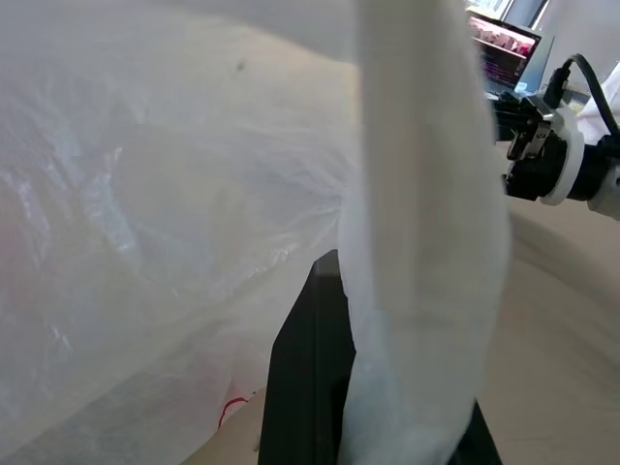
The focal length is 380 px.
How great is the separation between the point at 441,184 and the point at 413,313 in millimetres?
20

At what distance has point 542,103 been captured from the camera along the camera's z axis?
290 millimetres

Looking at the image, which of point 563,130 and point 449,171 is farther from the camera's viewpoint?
point 563,130

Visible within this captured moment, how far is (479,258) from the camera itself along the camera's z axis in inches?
2.40

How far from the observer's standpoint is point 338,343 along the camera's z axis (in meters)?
0.062

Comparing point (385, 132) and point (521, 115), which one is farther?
point (521, 115)

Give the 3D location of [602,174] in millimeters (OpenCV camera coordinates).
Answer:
(218, -44, 281)

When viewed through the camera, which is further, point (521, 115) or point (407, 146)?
point (521, 115)

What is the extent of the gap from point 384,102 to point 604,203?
0.314 m

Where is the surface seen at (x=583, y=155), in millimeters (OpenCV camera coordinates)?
(203, -58, 279)

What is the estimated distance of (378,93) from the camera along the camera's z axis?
6.2 centimetres

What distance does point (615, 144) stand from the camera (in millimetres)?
276

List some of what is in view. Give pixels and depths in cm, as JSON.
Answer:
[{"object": "bag", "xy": [416, 242], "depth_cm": 6.1}]

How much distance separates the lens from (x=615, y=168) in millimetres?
276

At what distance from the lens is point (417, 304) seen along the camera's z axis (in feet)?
0.192

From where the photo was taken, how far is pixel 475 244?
6.1 cm
